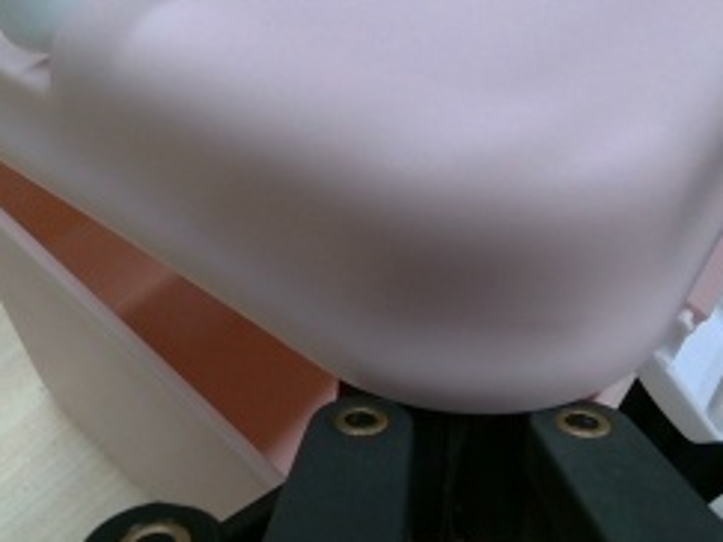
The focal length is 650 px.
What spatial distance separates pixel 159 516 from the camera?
0.061 meters

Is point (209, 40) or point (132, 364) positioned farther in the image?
point (132, 364)

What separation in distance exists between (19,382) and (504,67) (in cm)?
21.9

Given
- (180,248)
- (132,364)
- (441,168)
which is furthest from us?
(132,364)

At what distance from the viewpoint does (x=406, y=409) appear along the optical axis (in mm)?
79

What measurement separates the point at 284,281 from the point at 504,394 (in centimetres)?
3.0

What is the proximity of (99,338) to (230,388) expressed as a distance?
0.127m

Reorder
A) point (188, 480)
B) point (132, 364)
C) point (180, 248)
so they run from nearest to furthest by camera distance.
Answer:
point (180, 248) → point (132, 364) → point (188, 480)

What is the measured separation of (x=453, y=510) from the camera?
8.1 centimetres

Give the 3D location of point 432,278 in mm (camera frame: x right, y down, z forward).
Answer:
(8, 1, 70)

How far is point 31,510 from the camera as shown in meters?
0.209

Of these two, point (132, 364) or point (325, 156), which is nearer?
point (325, 156)

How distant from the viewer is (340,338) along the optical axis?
79 mm

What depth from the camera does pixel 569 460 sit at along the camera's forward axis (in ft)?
0.212

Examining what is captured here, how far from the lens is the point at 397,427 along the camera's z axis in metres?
0.070

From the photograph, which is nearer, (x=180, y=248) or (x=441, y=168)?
(x=441, y=168)

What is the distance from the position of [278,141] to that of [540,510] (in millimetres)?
51

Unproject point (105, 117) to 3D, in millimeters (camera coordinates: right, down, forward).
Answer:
(-33, -20, 86)

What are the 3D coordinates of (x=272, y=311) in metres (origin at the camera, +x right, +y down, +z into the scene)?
(-0.011, 0.005, 0.084)

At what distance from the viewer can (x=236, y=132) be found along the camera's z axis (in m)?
0.075

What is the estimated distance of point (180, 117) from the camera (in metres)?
0.078

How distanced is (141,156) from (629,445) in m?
0.069
